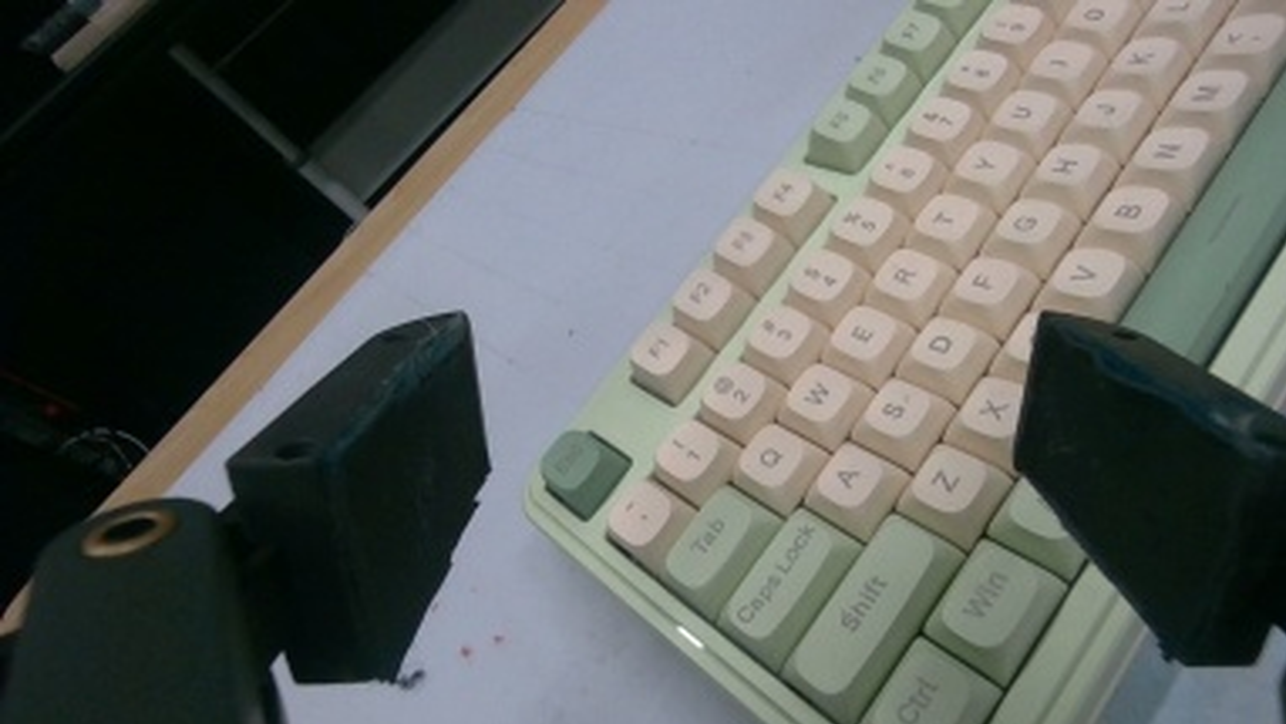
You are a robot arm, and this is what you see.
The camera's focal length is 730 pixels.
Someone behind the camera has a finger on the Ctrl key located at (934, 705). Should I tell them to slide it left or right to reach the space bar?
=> right
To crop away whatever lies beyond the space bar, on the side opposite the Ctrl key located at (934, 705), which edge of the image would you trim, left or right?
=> right
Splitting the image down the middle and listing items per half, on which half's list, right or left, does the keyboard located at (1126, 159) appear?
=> right
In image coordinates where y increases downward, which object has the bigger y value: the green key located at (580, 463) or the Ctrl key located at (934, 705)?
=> the Ctrl key
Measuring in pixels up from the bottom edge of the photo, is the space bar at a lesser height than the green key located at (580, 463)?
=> no
